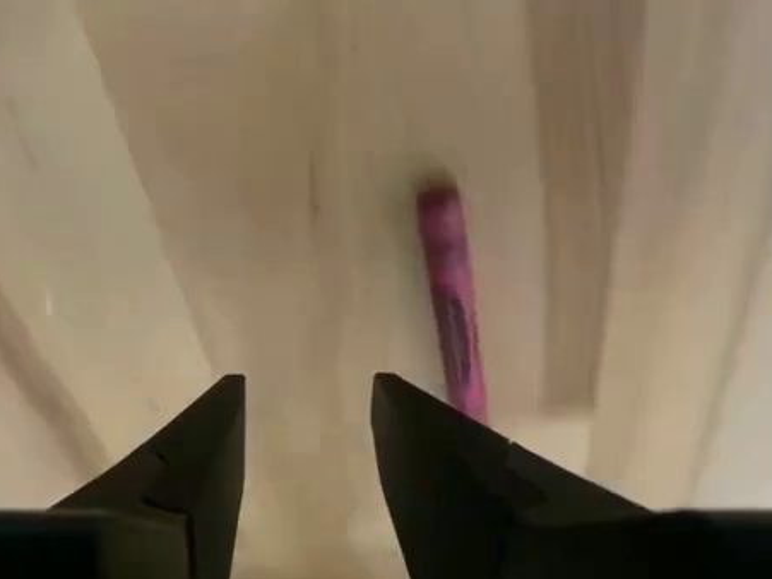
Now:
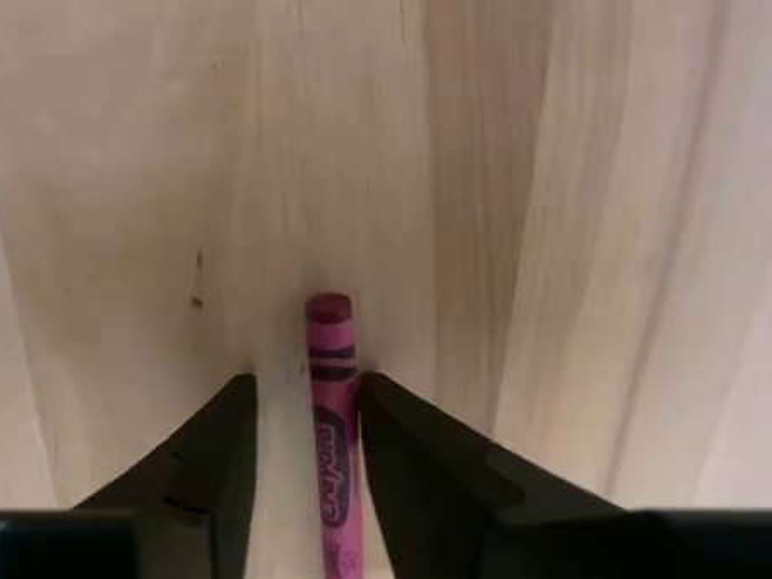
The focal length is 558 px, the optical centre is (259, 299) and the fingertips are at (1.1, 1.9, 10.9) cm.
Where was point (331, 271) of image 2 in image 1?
[436, 163]
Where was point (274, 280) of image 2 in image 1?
[382, 177]
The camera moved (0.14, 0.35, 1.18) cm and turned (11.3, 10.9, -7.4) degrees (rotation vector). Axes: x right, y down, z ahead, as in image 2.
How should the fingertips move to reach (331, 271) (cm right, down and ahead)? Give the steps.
In image 1: (436, 163)
Lens distortion: small
Corrected for the turn = (436, 163) rotated by (-11.3, -10.9, 7.4) degrees = (330, 294)
Parallax in y = 294 - 271 = 23 px
Pixels from centre = 294 - 299 = -5 px
Depth = (focal length * move down - pixels from centre * move ahead) / parallax = (558 * 0.35 - (-5) * 1.18) / 23 = (195.3 - (-5.9)) / 23 = 201.2 / 23 = 8.7 cm
Right of the camera = (x - centre x) * depth / focal length = (331 - 259) * 8.7 / 558 = 1.1 cm
Down from the camera = (y - centre y) * depth / focal length = (271 - 299) * 8.7 / 558 = -0.4 cm
Offset = (right, down, depth) - fingertips = (1.1, -0.4, 8.7) - (1.1, 1.9, 10.9) = (0.0, -2.3, -2.2) cm
Between the fingers? no
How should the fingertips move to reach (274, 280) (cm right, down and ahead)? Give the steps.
In image 1: (382, 177)
Lens distortion: small
Corrected for the turn = (382, 177) rotated by (-11.3, -10.9, 7.4) degrees = (279, 300)
Parallax in y = 300 - 280 = 20 px
Pixels from centre = 300 - 299 = 1 px
Depth = (focal length * move down - pixels from centre * move ahead) / parallax = (558 * 0.35 - 1 * 1.18) / 20 = (195.3 - 1.18) / 20 = 194.12 / 20 = 9.7 cm
Right of the camera = (x - centre x) * depth / focal length = (274 - 259) * 9.7 / 558 = 0.3 cm
Down from the camera = (y - centre y) * depth / focal length = (280 - 299) * 9.7 / 558 = -0.3 cm
Offset = (right, down, depth) - fingertips = (0.3, -0.3, 9.7) - (1.1, 1.9, 10.9) = (-0.8, -2.2, -1.2) cm
Between the fingers? no
